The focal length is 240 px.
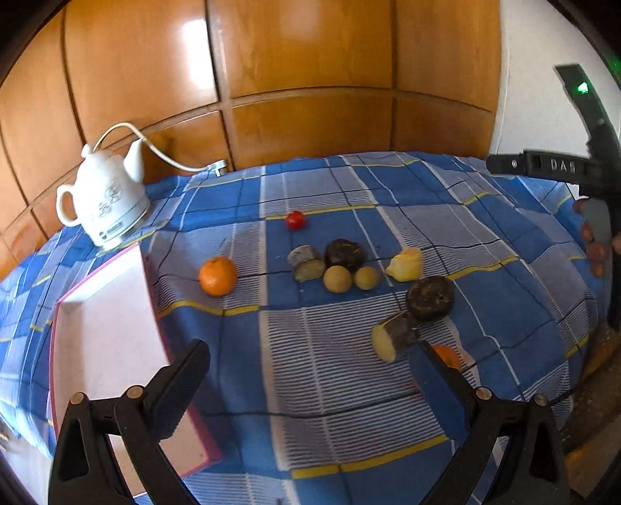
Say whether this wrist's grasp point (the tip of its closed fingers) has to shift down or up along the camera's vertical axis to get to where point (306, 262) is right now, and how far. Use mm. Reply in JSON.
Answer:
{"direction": "up", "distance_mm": 43}

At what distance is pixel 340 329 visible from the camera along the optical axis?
0.679ft

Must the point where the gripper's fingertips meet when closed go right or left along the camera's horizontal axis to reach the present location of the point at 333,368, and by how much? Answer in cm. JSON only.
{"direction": "right", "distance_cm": 2.0}

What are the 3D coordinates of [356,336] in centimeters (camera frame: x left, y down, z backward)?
(-4.2, 5.7, -20.1)

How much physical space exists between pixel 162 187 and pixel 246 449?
21.54 inches

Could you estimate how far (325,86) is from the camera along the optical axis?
0.39 metres

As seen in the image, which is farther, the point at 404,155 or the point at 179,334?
the point at 404,155

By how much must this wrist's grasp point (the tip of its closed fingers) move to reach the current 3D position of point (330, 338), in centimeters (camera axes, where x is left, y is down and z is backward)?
(-1.9, 2.3, -7.0)

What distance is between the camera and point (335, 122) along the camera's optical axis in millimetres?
454

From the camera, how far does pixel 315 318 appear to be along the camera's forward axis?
0.22 metres

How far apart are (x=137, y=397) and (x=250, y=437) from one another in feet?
0.37

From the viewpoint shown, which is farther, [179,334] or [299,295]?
[299,295]

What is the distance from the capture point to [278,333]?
0.673 ft

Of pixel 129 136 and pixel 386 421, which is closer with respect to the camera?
pixel 386 421

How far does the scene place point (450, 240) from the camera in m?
0.28

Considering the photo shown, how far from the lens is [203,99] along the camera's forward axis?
0.36 meters

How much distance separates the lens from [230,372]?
16.6cm

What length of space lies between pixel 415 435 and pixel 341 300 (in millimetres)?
142

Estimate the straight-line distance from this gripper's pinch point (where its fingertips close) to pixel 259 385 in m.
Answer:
0.07

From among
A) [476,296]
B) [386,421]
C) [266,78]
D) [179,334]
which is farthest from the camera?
[266,78]

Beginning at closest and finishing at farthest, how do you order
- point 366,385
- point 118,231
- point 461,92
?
point 366,385, point 118,231, point 461,92

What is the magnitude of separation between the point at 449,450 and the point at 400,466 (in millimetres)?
42

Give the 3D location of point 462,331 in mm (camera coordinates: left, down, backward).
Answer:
(-147, 57, -189)

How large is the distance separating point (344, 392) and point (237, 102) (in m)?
0.53

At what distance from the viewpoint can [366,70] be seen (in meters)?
0.37

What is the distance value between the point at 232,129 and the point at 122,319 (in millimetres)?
426

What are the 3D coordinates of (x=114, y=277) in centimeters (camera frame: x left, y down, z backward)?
(28.5, 1.0, -26.4)
